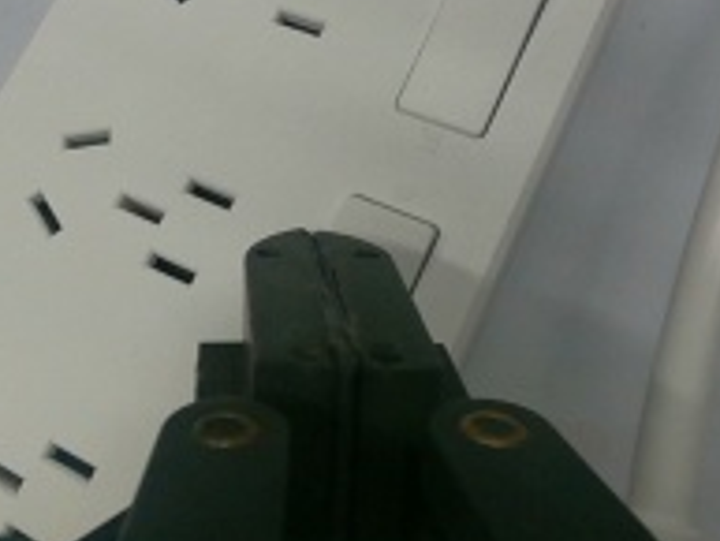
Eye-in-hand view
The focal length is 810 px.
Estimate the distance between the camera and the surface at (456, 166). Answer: 0.120 m
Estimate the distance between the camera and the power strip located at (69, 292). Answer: 0.120 m
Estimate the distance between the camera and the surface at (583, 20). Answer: 0.125 m
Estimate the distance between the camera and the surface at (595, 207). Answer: 0.143 m
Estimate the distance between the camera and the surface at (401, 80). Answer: 0.124 m
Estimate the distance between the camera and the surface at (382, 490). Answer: 0.077 m
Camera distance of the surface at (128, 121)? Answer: 0.127 m
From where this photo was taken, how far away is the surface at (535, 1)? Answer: 0.126 m
